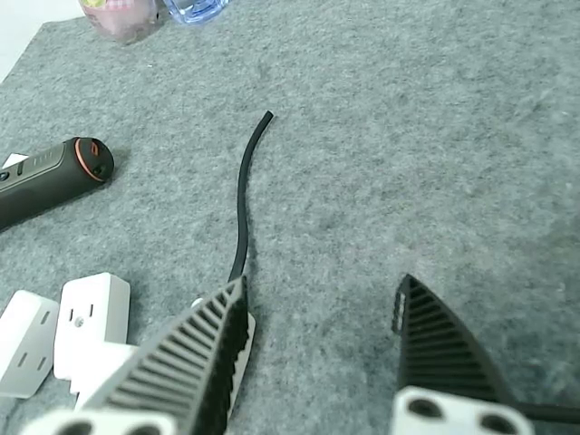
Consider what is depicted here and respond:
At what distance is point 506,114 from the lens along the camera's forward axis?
0.216 m

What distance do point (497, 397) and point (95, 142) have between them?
0.914 feet

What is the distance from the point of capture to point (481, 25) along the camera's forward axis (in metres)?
0.257

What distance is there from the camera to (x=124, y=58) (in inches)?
15.11

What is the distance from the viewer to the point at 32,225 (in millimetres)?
292

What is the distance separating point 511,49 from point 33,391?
324 millimetres

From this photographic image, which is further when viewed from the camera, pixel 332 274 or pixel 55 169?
pixel 55 169

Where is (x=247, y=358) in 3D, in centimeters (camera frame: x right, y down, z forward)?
(-1.8, 6.4, 18.7)

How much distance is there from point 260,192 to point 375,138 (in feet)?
0.241

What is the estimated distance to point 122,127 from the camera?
324 millimetres

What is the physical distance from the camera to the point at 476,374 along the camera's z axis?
82 millimetres

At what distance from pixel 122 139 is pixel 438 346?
0.289 metres

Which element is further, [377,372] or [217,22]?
[217,22]

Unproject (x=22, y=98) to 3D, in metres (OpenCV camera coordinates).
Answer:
(-0.266, -0.120, 0.409)

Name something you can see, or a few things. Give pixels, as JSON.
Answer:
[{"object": "orange ring", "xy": [82, 161]}]

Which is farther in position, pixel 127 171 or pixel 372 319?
pixel 127 171

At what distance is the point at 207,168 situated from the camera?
267 mm

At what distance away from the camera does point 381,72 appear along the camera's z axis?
26.3 centimetres
